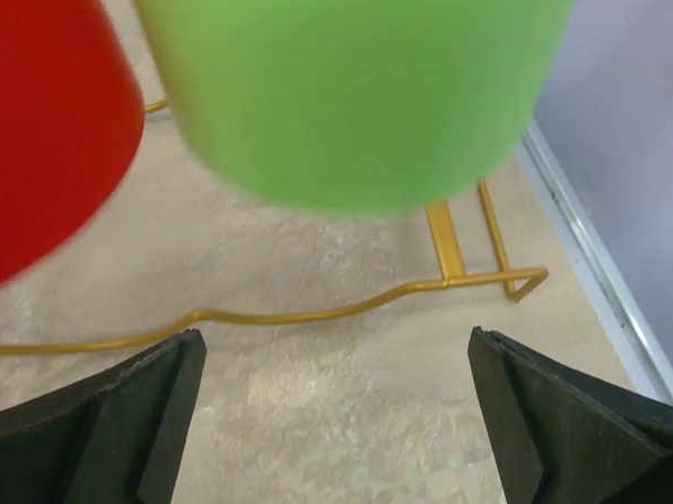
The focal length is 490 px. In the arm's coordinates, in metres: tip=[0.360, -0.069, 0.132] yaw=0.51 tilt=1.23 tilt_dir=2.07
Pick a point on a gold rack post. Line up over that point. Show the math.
Gold rack post: pixel (428, 286)
Where the gripper would land: (329, 382)
Gap right in the picture ≈ 0.046 m
Gap up in the picture ≈ 0.039 m
Picture right, in the arm's axes = (cos(yaw), sin(yaw)) = (cos(0.51), sin(0.51)) = (0.873, 0.488)
Picture up, in the arm's axes = (-sin(yaw), cos(yaw)) = (-0.488, 0.873)
Move = gap right · picture right + gap up · picture up = 0.046 · (0.873, 0.488) + 0.039 · (-0.488, 0.873) = (0.021, 0.056) m
New position = tip + move = (0.360, -0.069) + (0.021, 0.056) = (0.381, -0.013) m
Distance to move = √(0.021² + 0.056²) = 0.060 m
Already lined up (within 0.02 m)? 0.060 ≥ 0.02, so no
